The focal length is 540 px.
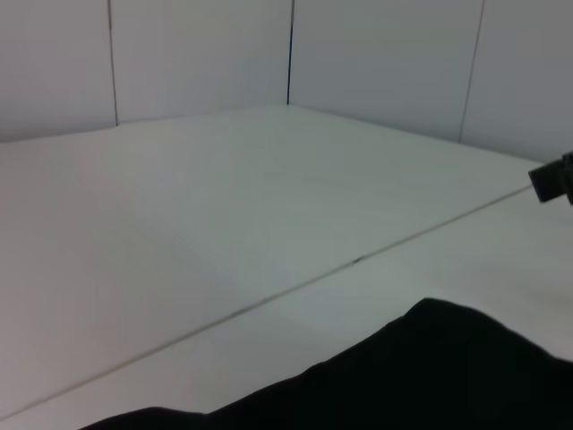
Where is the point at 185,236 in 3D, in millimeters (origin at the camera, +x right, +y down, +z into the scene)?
(-91, 18, 522)

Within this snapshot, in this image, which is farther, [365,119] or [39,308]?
[365,119]

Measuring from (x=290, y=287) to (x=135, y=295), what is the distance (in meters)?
0.12

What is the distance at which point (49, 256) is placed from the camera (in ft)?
1.55

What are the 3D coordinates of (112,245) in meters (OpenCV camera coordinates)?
(-0.152, 0.025, 0.496)

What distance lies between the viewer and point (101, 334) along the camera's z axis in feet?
1.22

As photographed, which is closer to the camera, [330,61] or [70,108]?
[70,108]

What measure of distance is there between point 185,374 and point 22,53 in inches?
25.25

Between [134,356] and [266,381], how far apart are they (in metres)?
0.09

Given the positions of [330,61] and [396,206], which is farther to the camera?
[330,61]

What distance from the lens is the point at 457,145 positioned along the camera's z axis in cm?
91.7

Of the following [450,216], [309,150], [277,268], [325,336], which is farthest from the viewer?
[309,150]

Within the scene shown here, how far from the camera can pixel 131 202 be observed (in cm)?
59.8

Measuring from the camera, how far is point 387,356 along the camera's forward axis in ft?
1.14

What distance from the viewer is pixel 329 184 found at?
2.255ft

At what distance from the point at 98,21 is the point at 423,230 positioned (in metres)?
0.60

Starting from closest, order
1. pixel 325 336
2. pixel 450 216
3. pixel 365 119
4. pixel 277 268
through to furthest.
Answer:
pixel 325 336 → pixel 277 268 → pixel 450 216 → pixel 365 119

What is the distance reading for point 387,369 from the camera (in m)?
0.34

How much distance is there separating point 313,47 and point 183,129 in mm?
350

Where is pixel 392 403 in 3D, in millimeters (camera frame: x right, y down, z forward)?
(63, 105, 311)

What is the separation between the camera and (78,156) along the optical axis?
2.439 feet

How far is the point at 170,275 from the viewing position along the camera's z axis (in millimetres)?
449

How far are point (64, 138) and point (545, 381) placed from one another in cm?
72.7
